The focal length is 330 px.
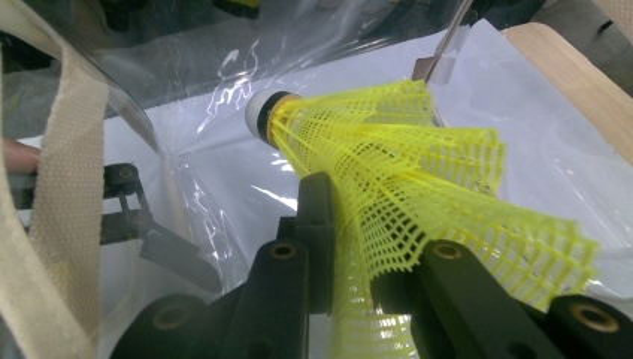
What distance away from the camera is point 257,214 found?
0.254 meters

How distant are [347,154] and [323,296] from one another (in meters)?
0.047

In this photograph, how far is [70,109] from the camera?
0.107m

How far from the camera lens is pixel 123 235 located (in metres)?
0.144

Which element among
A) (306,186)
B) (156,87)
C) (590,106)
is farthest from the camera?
(590,106)

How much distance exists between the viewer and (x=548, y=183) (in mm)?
278

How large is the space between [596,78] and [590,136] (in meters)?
0.118

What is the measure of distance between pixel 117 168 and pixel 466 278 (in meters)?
0.148

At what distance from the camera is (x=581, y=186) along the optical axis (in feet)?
0.909

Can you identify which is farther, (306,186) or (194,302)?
(306,186)

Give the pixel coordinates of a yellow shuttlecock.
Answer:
(403, 157)

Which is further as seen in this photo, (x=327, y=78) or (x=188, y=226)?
(x=327, y=78)

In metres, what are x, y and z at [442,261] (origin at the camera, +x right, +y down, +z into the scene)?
(0.026, 0.017, 0.068)

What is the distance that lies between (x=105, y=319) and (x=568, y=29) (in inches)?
77.42

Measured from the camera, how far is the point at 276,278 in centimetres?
6.1

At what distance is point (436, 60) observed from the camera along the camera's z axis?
0.267 metres

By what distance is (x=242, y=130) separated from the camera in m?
0.292

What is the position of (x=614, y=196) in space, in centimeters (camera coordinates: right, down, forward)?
(25.3, 1.5, 27.3)
